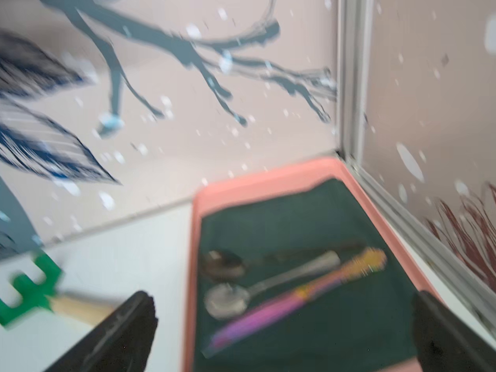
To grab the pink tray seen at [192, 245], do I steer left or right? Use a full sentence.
Relative to my fingers, the pink tray seen at [192, 245] is on my left.
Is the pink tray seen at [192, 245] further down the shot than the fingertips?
No.
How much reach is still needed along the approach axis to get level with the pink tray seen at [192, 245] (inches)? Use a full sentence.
In the gripper's forward direction, the gap from the tips to the pink tray seen at [192, 245] measures 8.1 in.
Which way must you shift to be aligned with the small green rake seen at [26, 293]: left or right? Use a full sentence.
In the photo, the small green rake seen at [26, 293] is found to the left of the gripper.
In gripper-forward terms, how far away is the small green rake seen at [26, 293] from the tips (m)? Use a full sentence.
The gripper's remaining advance to be level with the small green rake seen at [26, 293] is 0.149 m.
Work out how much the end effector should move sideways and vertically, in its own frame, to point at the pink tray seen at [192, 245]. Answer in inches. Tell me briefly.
Move the gripper 4.6 in left and 7.0 in down.
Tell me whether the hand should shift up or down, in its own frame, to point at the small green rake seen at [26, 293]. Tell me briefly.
Move the gripper down.
